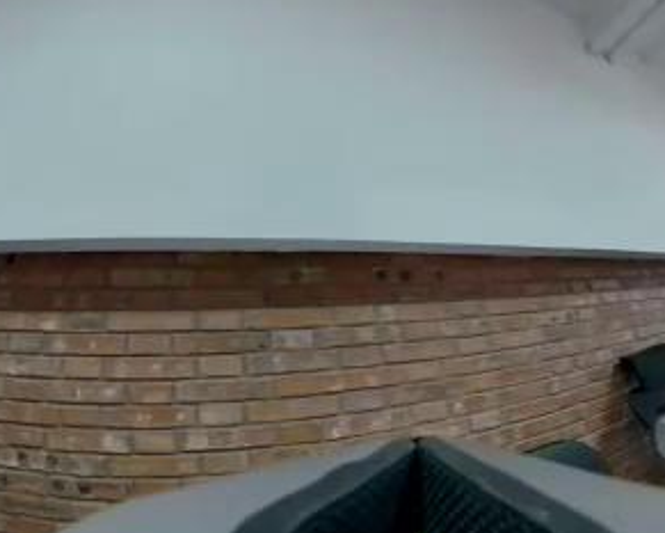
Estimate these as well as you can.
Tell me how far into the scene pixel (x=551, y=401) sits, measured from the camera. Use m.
0.944 meters

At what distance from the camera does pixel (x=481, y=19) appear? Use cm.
133.2 centimeters

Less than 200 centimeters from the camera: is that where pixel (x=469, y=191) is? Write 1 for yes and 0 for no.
1

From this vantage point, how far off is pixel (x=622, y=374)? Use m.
1.015 meters

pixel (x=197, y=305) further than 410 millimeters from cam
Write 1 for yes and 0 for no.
1

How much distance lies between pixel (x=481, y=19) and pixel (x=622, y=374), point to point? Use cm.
172.1 centimeters

